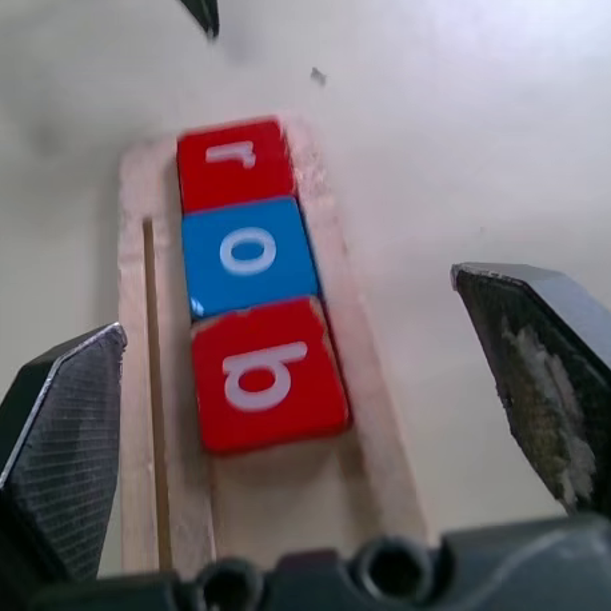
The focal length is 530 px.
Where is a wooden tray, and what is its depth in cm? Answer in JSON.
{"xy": [196, 507], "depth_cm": 10.8}
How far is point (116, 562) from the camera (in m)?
0.107
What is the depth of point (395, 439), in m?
0.111
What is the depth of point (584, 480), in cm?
6.7
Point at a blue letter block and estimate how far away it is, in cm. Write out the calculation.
Location: (247, 251)
Edge pixels: (185, 268), (307, 243)
Size in the image = √((307 - 185)² + (268 - 243)²) = 125 px
Actual size ≈ 3.1 cm
Distance from the camera = focal length × actual size / size in the image = 530 × 3.1 / 125 = 13.1 cm
